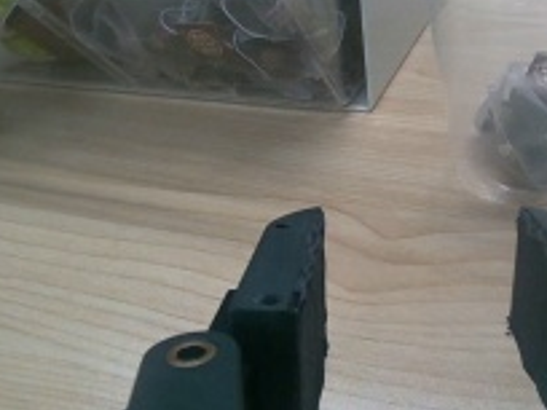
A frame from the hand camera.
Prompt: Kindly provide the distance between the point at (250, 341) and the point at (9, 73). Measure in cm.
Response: 33.8 centimeters

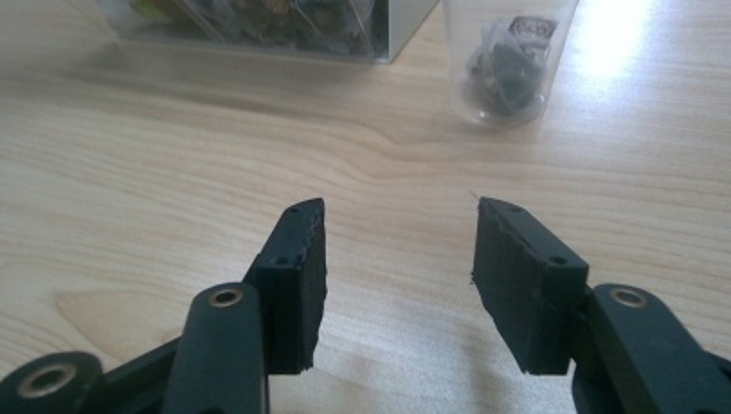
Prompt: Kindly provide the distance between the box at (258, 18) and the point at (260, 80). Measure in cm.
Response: 3.7 centimeters

